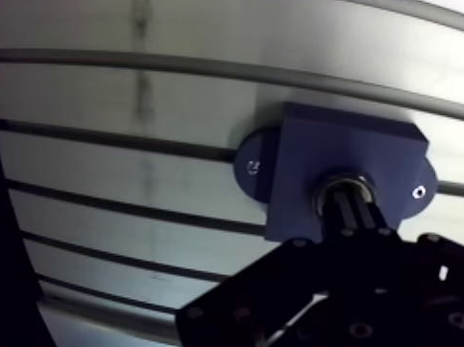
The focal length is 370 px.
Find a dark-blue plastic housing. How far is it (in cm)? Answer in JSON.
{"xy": [332, 146], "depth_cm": 17.9}
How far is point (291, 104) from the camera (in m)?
0.188
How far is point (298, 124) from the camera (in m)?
0.174
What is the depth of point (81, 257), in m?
0.256
